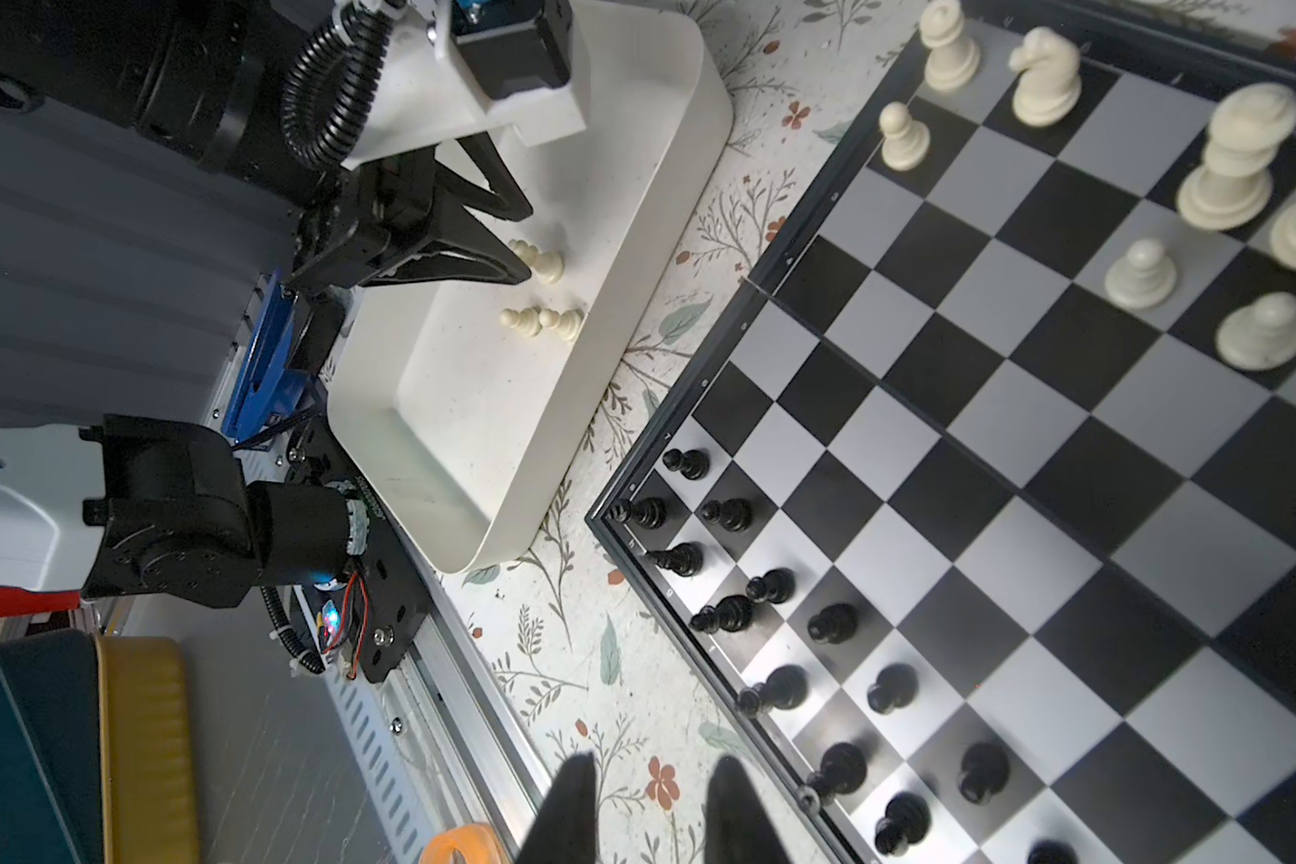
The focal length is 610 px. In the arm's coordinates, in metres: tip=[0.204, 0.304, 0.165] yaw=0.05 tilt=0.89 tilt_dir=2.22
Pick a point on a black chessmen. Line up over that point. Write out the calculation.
Black chessmen: pixel (680, 461)
Spot straight below the gripper: (862, 691)
Error right in the picture ≈ -0.063 m
Error up in the picture ≈ 0.074 m
Picture right, in the arm's axes = (cos(yaw), sin(yaw)) = (cos(0.05), sin(0.05)) = (0.999, 0.050)
Picture up, in the arm's axes = (-sin(yaw), cos(yaw)) = (-0.050, 0.999)
Move = error right · picture right + error up · picture up = -0.063 · (0.999, 0.050) + 0.074 · (-0.050, 0.999) = (-0.067, 0.071) m
Target = tip + move = (0.204, 0.304) + (-0.067, 0.071) = (0.137, 0.375) m
Distance to move = √((-0.067)² + 0.071²) = 0.098 m
Lined up already (within 0.02 m)? 0.098 ≥ 0.02, so no
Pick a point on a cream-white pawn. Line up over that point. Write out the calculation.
Cream-white pawn: pixel (1260, 336)
Spot straight below the gripper: (862, 691)
Error right in the picture ≈ 0.104 m
Error up in the picture ≈ 0.085 m
Picture right, in the arm's axes = (cos(yaw), sin(yaw)) = (cos(0.05), sin(0.05)) = (0.999, 0.050)
Picture up, in the arm's axes = (-sin(yaw), cos(yaw)) = (-0.050, 0.999)
Move = error right · picture right + error up · picture up = 0.104 · (0.999, 0.050) + 0.085 · (-0.050, 0.999) = (0.100, 0.090) m
Target = tip + move = (0.204, 0.304) + (0.100, 0.090) = (0.304, 0.394) m
Distance to move = √(0.100² + 0.090²) = 0.135 m
Lined up already (within 0.02 m)? 0.135 ≥ 0.02, so no
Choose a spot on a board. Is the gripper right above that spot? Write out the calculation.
Board: pixel (1205, 594)
Spot straight below the gripper: (862, 691)
Error right in the picture ≈ 0.086 m
Error up in the picture ≈ 0.027 m
Picture right, in the arm's axes = (cos(yaw), sin(yaw)) = (cos(0.05), sin(0.05)) = (0.999, 0.050)
Picture up, in the arm's axes = (-sin(yaw), cos(yaw)) = (-0.050, 0.999)
Move = error right · picture right + error up · picture up = 0.086 · (0.999, 0.050) + 0.027 · (-0.050, 0.999) = (0.085, 0.031) m
Target = tip + move = (0.204, 0.304) + (0.085, 0.031) = (0.289, 0.335) m
Distance to move = √(0.085² + 0.031²) = 0.090 m
Lined up (within 0.02 m)? 0.090 ≥ 0.02, so no
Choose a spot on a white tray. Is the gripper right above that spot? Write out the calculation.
White tray: pixel (462, 404)
Spot straight below the gripper: (862, 691)
Error right in the picture ≈ -0.244 m
Error up in the picture ≈ 0.136 m
Picture right, in the arm's axes = (cos(yaw), sin(yaw)) = (cos(0.05), sin(0.05)) = (0.999, 0.050)
Picture up, in the arm's axes = (-sin(yaw), cos(yaw)) = (-0.050, 0.999)
Move = error right · picture right + error up · picture up = -0.244 · (0.999, 0.050) + 0.136 · (-0.050, 0.999) = (-0.251, 0.124) m
Target = tip + move = (0.204, 0.304) + (-0.251, 0.124) = (-0.047, 0.428) m
Distance to move = √((-0.251)² + 0.124²) = 0.280 m
Lined up (within 0.02 m)? 0.280 ≥ 0.02, so no
